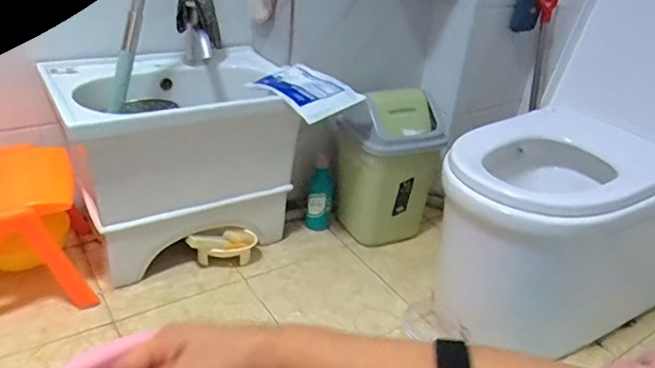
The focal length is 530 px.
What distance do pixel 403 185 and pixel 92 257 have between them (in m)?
0.874

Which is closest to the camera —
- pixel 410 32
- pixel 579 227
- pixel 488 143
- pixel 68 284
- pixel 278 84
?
pixel 579 227

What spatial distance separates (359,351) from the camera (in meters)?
0.338

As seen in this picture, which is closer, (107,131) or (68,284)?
(107,131)

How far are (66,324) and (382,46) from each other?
1142 mm

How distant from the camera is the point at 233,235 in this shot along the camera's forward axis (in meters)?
1.375

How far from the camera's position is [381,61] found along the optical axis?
5.474 feet

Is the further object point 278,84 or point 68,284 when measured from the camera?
point 278,84

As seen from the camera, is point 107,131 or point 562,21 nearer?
point 107,131

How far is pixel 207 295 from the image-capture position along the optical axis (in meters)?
1.266

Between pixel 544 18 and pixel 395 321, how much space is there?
1068mm

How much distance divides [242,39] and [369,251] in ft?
2.393

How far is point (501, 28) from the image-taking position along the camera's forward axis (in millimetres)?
1721

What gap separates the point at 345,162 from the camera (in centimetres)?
156.7

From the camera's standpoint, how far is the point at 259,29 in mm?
1499

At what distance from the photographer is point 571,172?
4.025 ft

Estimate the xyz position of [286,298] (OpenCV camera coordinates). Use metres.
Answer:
(-0.097, 0.273, 1.263)

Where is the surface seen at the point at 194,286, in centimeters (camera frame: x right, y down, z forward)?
(-33.1, 25.6, 132.2)

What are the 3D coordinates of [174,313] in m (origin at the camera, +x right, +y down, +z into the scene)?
(-0.348, 0.295, 1.212)

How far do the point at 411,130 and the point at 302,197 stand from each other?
14.24 inches

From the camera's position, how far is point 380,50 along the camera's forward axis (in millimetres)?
1643

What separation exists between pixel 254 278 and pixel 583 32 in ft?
4.040

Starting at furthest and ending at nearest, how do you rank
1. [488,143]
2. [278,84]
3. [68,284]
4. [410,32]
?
[410,32] > [488,143] > [278,84] > [68,284]
